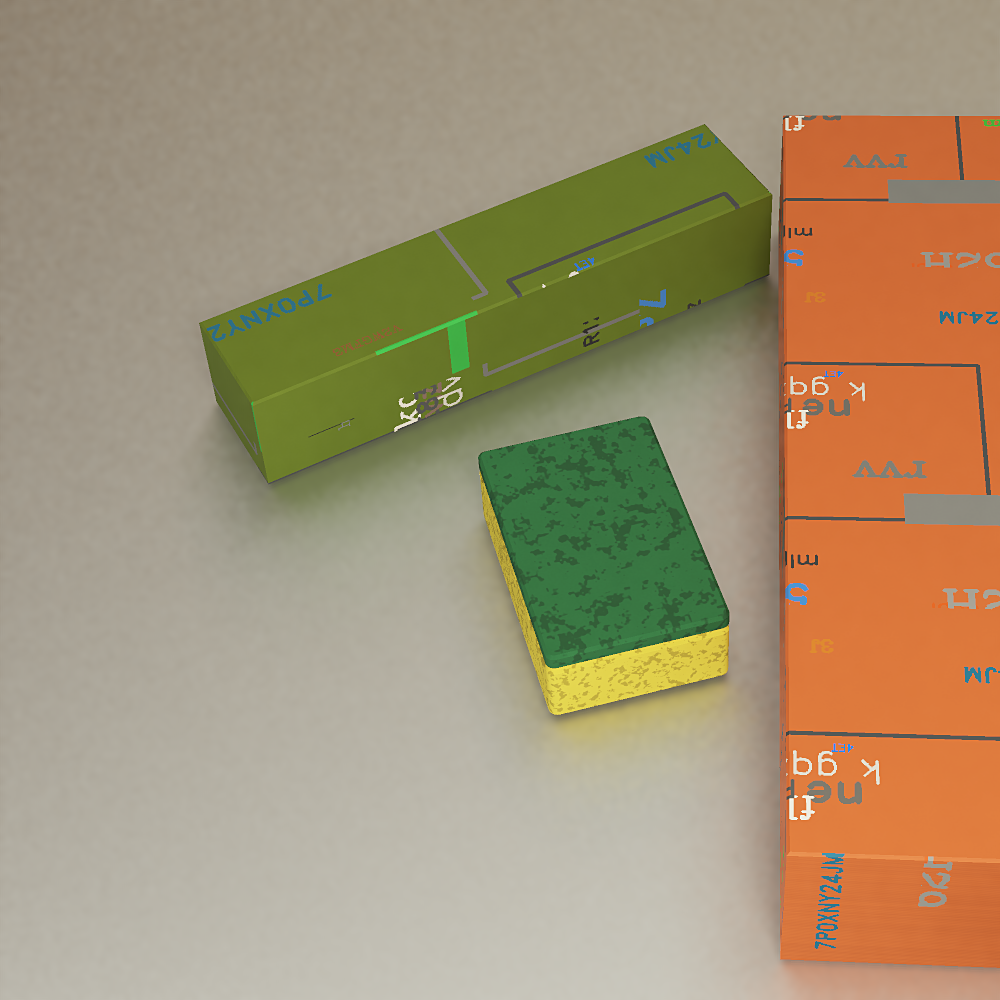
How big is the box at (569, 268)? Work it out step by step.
Physical span ≈ 20.3 cm
Endpoints: (221, 408), (767, 190)
Span in the image = √((767 − 221)² + (408 − 190)²) = 588 px
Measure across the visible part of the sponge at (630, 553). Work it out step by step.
Physical span ≈ 6.0 cm
Endpoints: (510, 594), (695, 532)
Span in the image = √((695 − 510)² + (594 − 532)²) = 195 px
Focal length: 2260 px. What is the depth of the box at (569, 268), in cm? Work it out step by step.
Depth = focal length × physical span ÷ span in the image = 2260 × 20.3 ÷ 588 = 78.0 cm
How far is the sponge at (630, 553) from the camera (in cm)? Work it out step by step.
Depth = focal length × physical span ÷ span in the image = 2260 × 6.0 ÷ 195 = 69.5 cm
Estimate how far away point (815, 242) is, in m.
0.743
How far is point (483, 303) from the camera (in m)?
0.755
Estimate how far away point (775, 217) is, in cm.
83.3
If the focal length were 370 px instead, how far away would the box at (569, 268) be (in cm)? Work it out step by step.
Depth = focal length × physical span ÷ span in the image = 370 × 20.3 ÷ 588 = 12.8 cm
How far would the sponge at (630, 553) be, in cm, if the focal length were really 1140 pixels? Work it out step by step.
Depth = focal length × physical span ÷ span in the image = 1140 × 6.0 ÷ 195 = 35.1 cm
